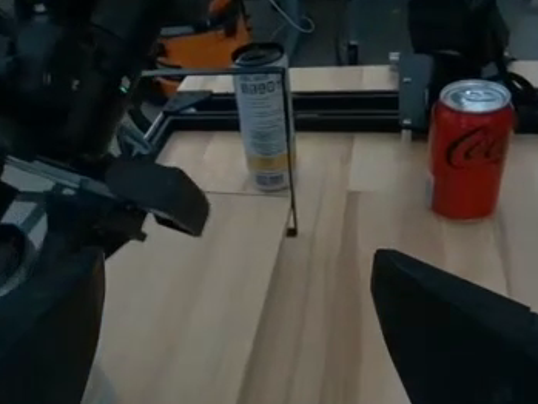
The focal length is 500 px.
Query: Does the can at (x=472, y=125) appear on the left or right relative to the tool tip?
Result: Right
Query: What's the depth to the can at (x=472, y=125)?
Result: 41.2 cm
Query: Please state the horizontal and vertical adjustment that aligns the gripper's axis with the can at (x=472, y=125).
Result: Right: 20.9 cm / down: 3.5 cm
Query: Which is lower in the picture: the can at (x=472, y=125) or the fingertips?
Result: The fingertips
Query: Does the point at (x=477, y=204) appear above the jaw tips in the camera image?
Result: Yes
